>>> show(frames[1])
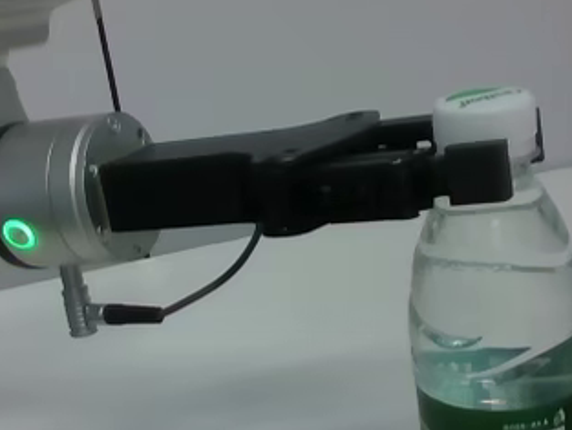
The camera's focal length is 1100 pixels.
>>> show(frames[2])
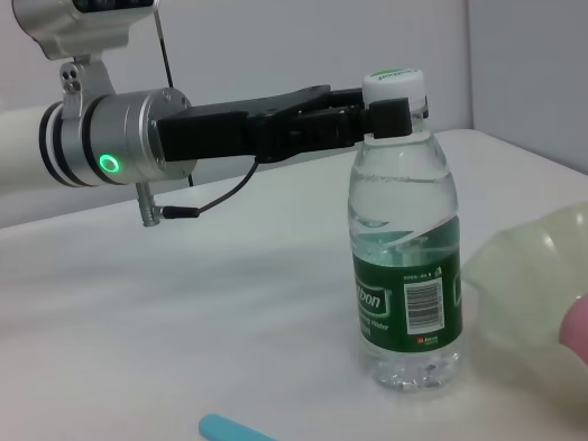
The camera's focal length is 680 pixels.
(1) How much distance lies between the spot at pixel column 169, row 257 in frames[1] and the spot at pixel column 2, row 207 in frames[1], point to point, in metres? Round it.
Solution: 0.38
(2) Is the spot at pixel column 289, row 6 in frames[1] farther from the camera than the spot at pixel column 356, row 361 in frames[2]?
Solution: yes
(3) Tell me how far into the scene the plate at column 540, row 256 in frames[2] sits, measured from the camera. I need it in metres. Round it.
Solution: 0.45
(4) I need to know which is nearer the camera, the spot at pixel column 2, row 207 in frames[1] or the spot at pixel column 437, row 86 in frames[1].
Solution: spot at pixel column 2, row 207 in frames[1]
